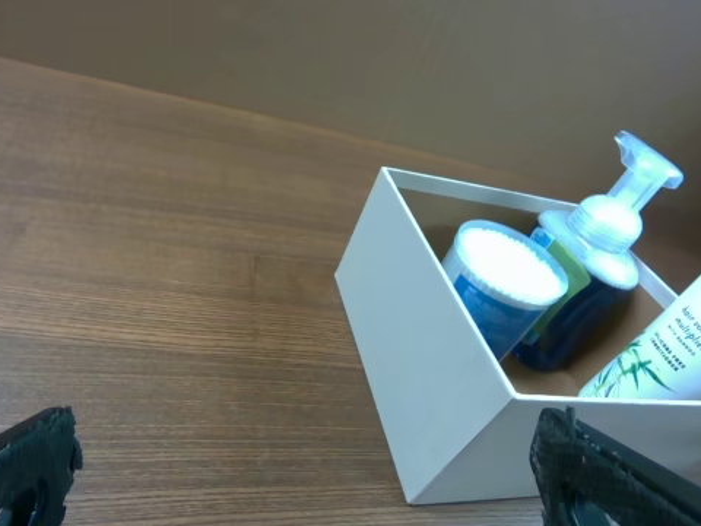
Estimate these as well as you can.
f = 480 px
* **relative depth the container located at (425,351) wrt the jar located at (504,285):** -5.3 cm.
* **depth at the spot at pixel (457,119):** 64.7 cm.
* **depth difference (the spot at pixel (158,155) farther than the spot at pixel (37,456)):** 35.5 cm.
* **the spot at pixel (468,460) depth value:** 23.3 cm.
